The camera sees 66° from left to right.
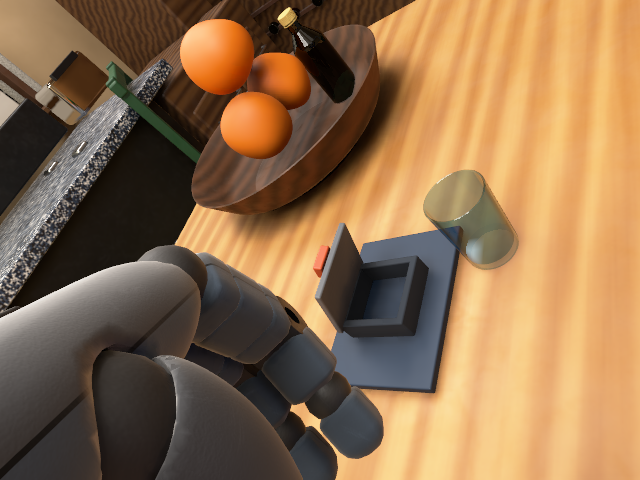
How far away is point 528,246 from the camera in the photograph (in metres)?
0.459

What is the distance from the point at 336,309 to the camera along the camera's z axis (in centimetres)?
48.4

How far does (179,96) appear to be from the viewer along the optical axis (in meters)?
1.746

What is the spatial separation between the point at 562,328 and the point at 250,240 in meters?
0.523

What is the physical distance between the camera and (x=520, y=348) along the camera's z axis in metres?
0.406

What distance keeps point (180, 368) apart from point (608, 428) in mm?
355

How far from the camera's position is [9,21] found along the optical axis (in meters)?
2.564

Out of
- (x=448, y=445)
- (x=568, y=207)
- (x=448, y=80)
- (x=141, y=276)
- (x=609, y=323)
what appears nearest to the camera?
(x=141, y=276)

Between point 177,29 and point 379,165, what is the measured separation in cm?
182.6

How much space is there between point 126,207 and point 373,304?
1229 millimetres

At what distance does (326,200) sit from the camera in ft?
2.401

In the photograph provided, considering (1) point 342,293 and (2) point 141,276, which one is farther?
(1) point 342,293

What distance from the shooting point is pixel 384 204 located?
63.6 cm

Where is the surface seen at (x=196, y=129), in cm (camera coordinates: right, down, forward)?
(-45.2, -40.5, 179.5)

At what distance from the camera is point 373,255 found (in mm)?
576

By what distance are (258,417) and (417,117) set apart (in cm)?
67.5

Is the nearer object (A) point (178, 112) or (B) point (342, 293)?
(B) point (342, 293)

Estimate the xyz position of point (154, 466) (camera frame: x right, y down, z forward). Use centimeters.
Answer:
(-2.2, 3.1, 6.6)

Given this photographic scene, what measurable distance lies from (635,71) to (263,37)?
1849 mm

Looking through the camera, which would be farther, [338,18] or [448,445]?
[338,18]

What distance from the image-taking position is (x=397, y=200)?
2.047 ft

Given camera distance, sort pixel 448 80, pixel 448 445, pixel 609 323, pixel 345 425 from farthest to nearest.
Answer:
pixel 448 80 > pixel 448 445 > pixel 609 323 > pixel 345 425

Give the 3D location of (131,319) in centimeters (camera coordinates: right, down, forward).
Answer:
(-3.1, 1.3, 8.0)
